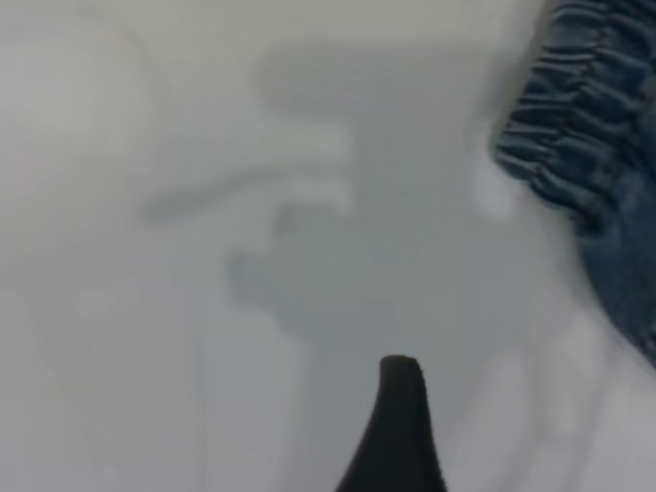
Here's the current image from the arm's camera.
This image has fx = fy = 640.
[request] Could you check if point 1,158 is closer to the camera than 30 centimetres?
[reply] yep
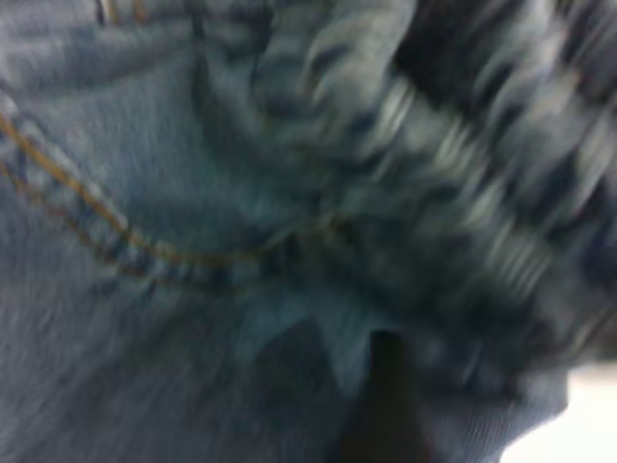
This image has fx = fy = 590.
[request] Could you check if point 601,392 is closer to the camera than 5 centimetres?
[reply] nope
